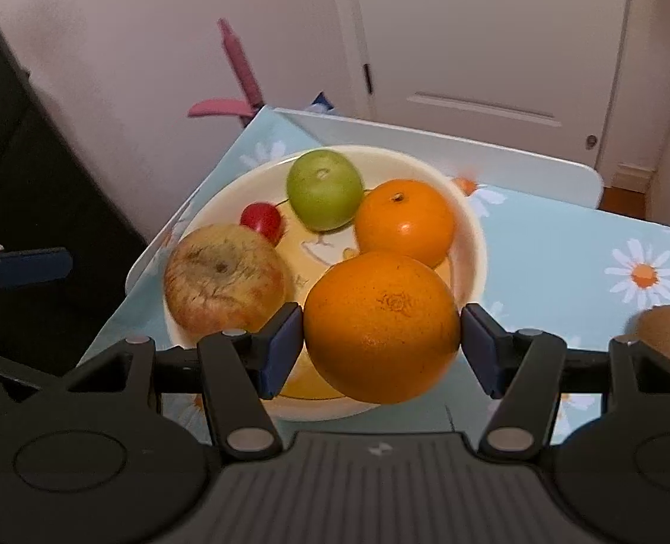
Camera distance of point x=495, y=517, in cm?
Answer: 4.5 cm
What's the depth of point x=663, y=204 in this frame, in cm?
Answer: 94.7 cm
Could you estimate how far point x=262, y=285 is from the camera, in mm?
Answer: 237 mm
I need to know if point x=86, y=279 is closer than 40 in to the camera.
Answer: yep
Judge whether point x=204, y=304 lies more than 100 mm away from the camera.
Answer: yep
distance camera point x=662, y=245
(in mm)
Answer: 247 mm
